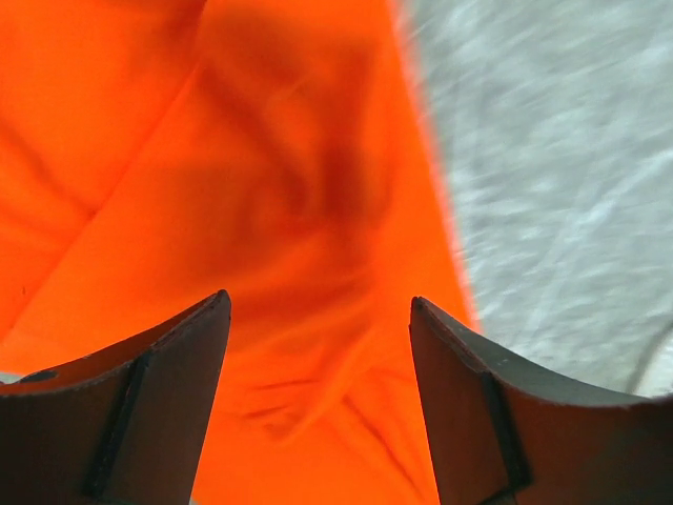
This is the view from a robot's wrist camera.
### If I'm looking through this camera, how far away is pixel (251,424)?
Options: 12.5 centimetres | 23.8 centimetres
23.8 centimetres

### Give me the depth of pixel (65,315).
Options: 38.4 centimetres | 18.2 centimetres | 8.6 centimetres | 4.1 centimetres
18.2 centimetres

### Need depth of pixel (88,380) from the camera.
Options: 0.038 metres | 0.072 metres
0.072 metres

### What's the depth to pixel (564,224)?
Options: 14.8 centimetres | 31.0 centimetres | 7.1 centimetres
31.0 centimetres

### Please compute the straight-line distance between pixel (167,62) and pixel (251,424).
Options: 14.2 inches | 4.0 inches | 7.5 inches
7.5 inches

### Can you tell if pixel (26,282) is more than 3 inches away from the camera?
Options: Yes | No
Yes

